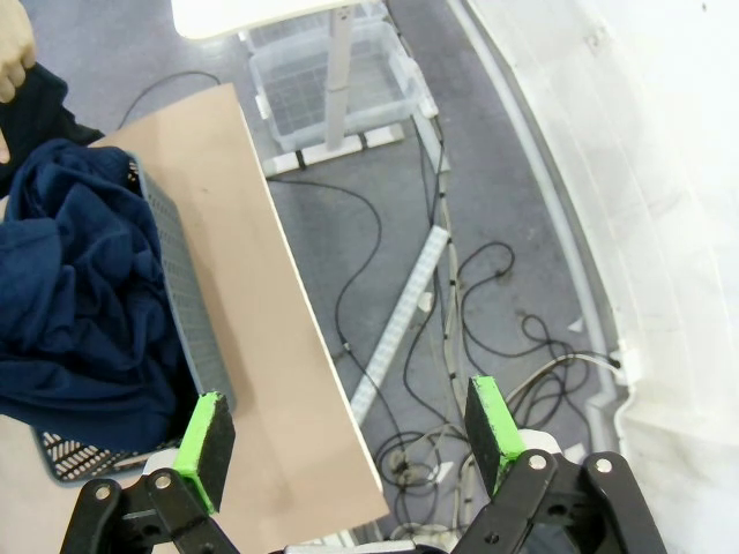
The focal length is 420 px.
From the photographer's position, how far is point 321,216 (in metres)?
1.374

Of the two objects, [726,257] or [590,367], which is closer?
[726,257]

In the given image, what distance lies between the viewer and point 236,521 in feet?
1.462

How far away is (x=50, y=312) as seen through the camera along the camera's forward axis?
0.257 m

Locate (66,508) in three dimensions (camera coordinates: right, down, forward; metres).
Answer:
(-0.431, 0.313, 0.422)

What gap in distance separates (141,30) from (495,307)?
183.6 cm

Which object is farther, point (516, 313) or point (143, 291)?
point (516, 313)

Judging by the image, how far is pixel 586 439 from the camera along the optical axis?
1380mm

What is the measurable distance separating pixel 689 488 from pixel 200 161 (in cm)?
151.0

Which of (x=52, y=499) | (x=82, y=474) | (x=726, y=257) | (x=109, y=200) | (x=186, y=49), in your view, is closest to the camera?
(x=109, y=200)

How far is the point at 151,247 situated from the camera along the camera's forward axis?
34.1cm

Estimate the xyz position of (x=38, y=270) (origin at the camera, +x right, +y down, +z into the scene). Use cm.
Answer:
(-24.4, -1.3, 24.1)

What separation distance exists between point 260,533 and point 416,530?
1.073 metres

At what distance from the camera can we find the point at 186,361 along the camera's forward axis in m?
0.365

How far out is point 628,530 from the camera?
0.066 m

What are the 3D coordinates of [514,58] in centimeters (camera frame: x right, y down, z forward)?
(55.3, -87.8, 137.0)

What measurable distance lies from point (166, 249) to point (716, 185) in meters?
1.117

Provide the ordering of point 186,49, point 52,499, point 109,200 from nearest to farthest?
point 109,200 < point 52,499 < point 186,49

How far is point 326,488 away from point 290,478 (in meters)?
0.044

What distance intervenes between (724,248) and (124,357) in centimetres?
120.0

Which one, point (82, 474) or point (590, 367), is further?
point (590, 367)

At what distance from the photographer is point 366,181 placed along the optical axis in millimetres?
1397

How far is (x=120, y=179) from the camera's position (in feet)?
1.135
